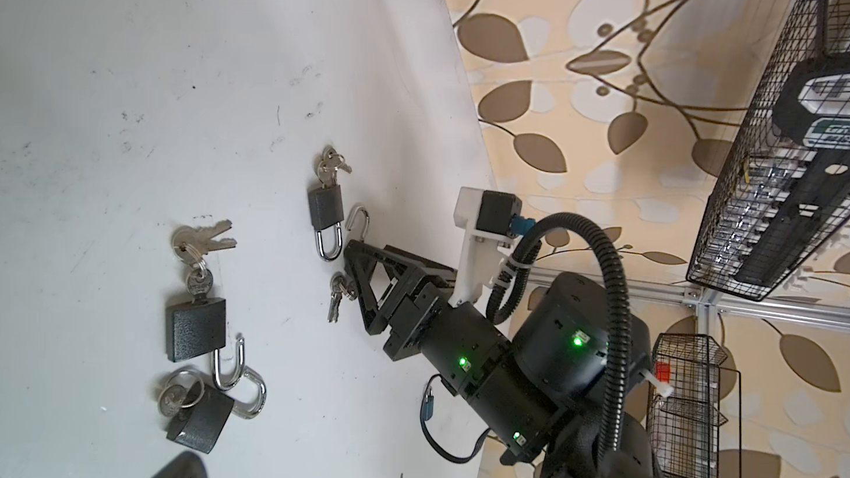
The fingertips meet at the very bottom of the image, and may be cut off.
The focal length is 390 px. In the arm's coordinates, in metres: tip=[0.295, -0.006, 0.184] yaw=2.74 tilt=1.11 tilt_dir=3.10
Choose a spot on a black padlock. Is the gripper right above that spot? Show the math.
Black padlock: pixel (197, 423)
Spot straight below the gripper: (54, 347)
Error right in the image ≈ 0.055 m
Error up in the image ≈ -0.060 m
Image right, in the arm's axes = (cos(yaw), sin(yaw)) = (cos(2.74), sin(2.74)) = (-0.920, 0.391)
Image up, in the arm's axes = (-sin(yaw), cos(yaw)) = (-0.391, -0.920)
Move = error right × image right + error up × image up = 0.055 × (-0.920, 0.391) + (-0.060) × (-0.391, -0.920) = (-0.027, 0.077) m
Goal = tip + move = (0.295, -0.006) + (-0.027, 0.077) = (0.268, 0.071) m
Distance to move = √((-0.027)² + 0.077²) = 0.082 m
Lined up (within 0.02 m)? 0.082 ≥ 0.02, so no
